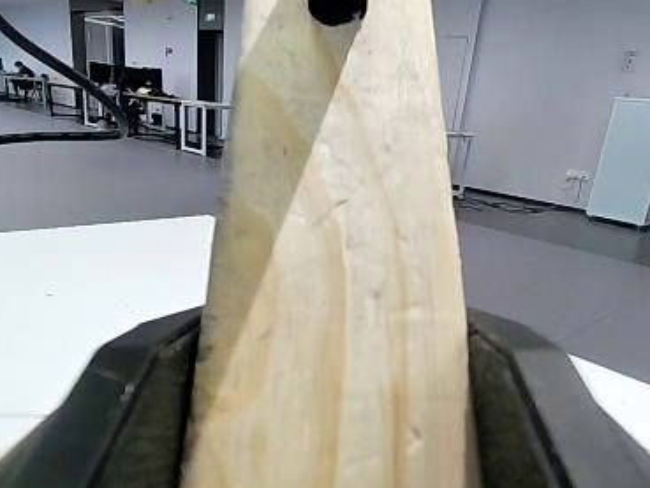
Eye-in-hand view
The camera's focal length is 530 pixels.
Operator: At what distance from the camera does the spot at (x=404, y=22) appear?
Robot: Its depth is about 9.8 centimetres.
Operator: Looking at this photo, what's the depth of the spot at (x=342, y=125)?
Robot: 8.9 centimetres from the camera.
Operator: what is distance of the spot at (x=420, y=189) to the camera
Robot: Maybe 8.6 centimetres.
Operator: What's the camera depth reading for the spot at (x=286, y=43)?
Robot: Its depth is about 9.5 centimetres.
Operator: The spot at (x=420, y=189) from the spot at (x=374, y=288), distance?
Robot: Approximately 1.8 centimetres.
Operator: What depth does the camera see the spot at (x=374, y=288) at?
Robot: 7.9 centimetres, roughly.
